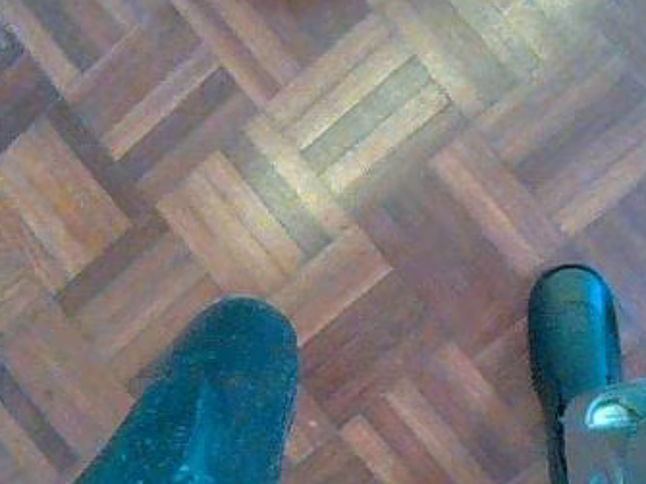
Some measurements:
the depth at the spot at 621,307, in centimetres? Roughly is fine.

63

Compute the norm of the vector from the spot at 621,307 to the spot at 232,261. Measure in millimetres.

337

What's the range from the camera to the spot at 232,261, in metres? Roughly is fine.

0.70

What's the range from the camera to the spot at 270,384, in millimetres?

88

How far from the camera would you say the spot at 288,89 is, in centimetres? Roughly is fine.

69

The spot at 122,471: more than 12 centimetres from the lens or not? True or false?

false

